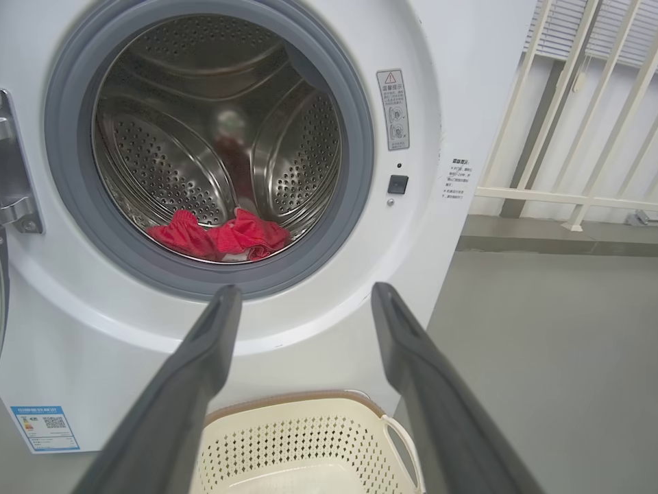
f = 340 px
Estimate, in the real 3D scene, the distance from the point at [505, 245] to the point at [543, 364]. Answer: 649 millimetres
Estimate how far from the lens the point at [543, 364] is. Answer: 857 millimetres
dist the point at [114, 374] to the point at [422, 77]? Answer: 523 millimetres
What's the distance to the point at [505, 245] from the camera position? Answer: 1403 millimetres
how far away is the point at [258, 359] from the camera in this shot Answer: 469 millimetres
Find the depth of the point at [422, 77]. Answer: 346 millimetres
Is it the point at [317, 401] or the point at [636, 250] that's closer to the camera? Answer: The point at [317, 401]
